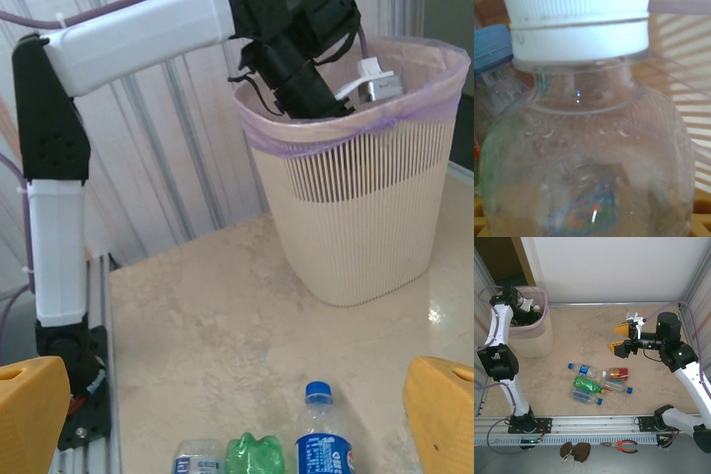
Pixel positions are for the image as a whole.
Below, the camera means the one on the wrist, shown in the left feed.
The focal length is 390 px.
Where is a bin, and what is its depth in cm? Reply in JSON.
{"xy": [363, 198], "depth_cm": 45.0}
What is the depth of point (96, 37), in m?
0.359
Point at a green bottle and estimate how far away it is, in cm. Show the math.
Location: (260, 456)
Opposite edges: (226, 453), (281, 453)
Span in pixels = 281 − 226 = 55 px
Real span ≈ 5.7 cm
Distance = focal length × real span ÷ span in pixels = 390 × 5.7 ÷ 55 = 40.4 cm
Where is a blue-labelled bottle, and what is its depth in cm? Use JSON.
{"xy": [325, 449], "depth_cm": 37.8}
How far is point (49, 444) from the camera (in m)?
0.087
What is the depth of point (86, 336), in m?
0.517
